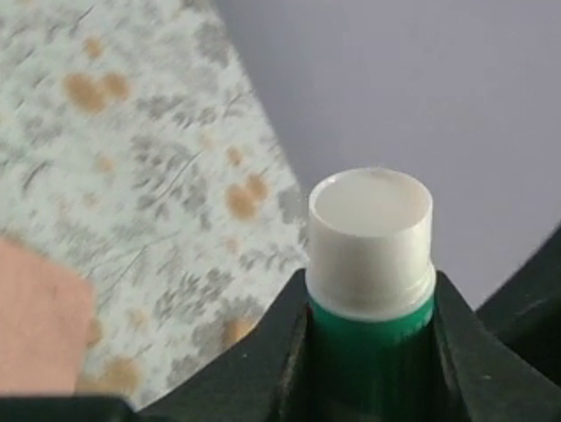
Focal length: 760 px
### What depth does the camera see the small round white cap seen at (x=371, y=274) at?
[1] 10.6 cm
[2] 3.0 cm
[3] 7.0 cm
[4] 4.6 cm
1

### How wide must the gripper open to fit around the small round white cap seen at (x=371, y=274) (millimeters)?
17 mm

